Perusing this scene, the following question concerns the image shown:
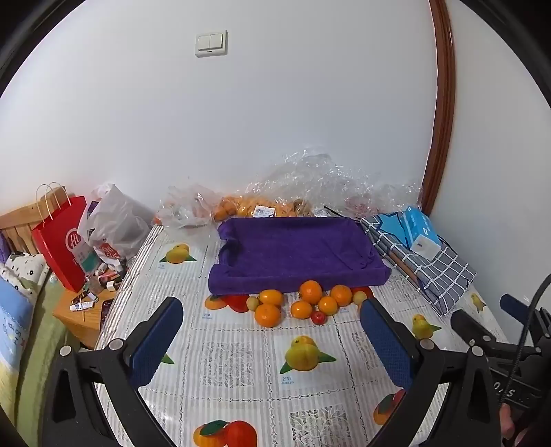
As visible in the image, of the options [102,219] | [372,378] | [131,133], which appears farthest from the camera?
[131,133]

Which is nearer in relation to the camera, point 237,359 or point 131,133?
point 237,359

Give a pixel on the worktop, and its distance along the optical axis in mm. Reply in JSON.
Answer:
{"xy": [241, 344], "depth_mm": 300}

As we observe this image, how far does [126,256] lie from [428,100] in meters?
1.164

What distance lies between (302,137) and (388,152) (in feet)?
1.021

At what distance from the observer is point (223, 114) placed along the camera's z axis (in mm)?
522

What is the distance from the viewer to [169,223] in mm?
383

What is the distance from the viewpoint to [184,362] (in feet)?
0.852

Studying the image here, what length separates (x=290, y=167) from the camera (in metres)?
0.613

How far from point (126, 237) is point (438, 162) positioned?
3.680 feet

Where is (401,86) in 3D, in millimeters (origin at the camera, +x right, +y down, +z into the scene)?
(432, -512, 471)

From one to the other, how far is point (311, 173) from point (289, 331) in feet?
1.533

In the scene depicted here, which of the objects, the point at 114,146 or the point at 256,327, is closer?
the point at 256,327

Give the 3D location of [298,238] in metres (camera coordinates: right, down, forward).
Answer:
(0.066, -0.001, 0.530)

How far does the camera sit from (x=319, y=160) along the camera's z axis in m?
0.612

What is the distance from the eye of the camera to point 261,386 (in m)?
0.242

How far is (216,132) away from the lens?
0.549 meters

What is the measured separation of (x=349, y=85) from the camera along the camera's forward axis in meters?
0.487
